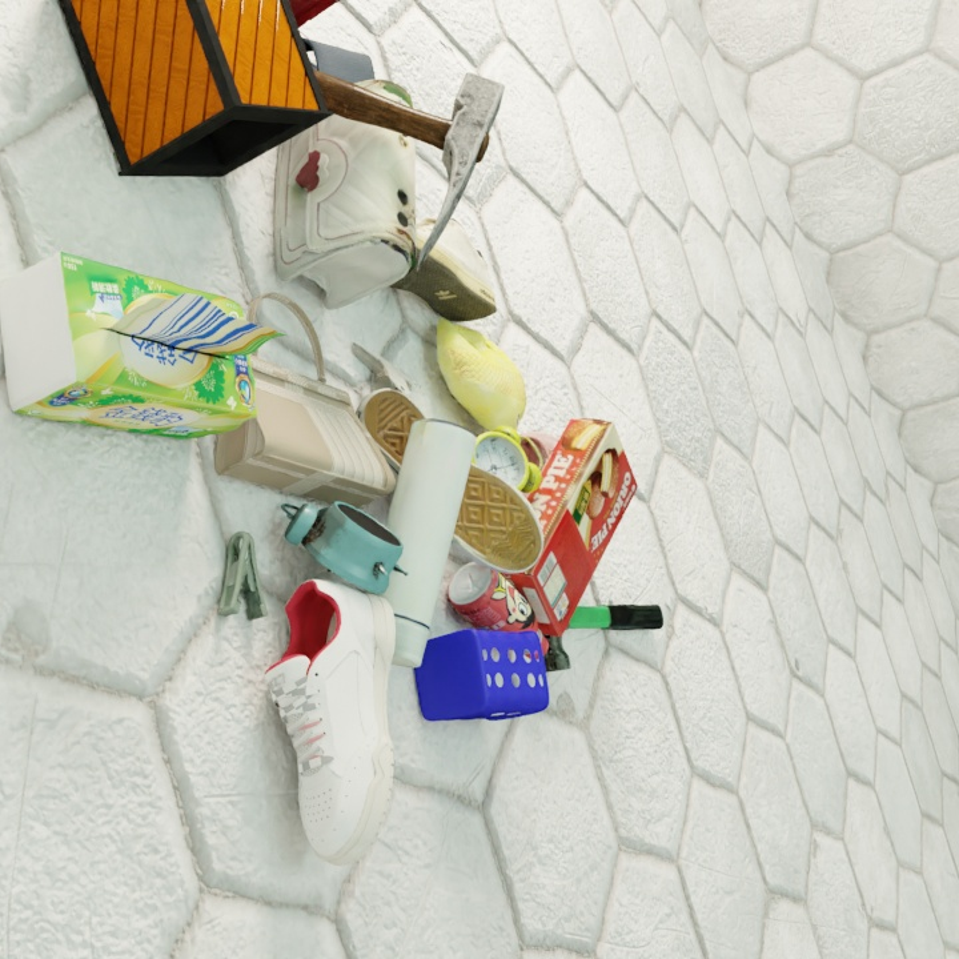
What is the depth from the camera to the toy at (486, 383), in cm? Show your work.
Edge pixels: (436, 328), (521, 419)
Actual size across the view ≈ 14.5 cm
Size in the image = √((521 - 436)² + (419 - 328)²) = 125 px
Focal length ≈ 1220 px
Depth = focal length × actual size / size in the image = 1220 × 14.5 / 125 = 141.5 cm
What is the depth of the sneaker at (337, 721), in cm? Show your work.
Edge pixels: (332, 582), (326, 861)
Actual size across the view ≈ 23.0 cm
Size in the image = √((332 - 326)² + (861 - 582)²) = 279 px
Depth = focal length × actual size / size in the image = 1220 × 23.0 / 279 = 100.6 cm
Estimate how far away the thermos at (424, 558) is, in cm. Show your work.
Edge pixels: (449, 422), (394, 662)
Actual size across the view ≈ 23.1 cm
Size in the image = √((449 - 394)² + (662 - 422)²) = 246 px
Depth = focal length × actual size / size in the image = 1220 × 23.1 / 246 = 114.6 cm
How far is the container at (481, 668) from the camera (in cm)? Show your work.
Edge pixels: (414, 673), (547, 673)
Actual size across the view ≈ 13.3 cm
Size in the image = 547 - 414 = 133 px
Depth = focal length × actual size / size in the image = 1220 × 13.3 / 133 = 122.0 cm
